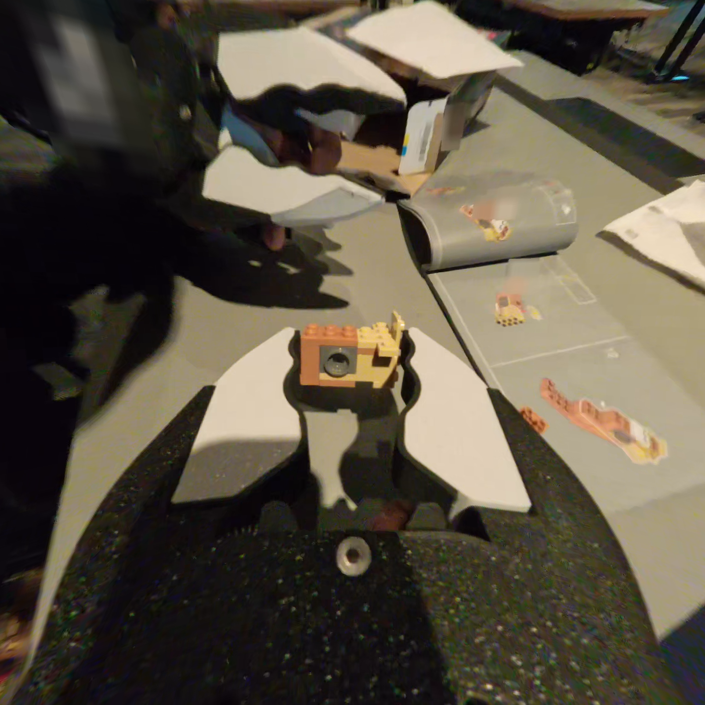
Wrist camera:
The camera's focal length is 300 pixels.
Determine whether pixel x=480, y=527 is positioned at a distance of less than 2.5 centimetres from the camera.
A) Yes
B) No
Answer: B
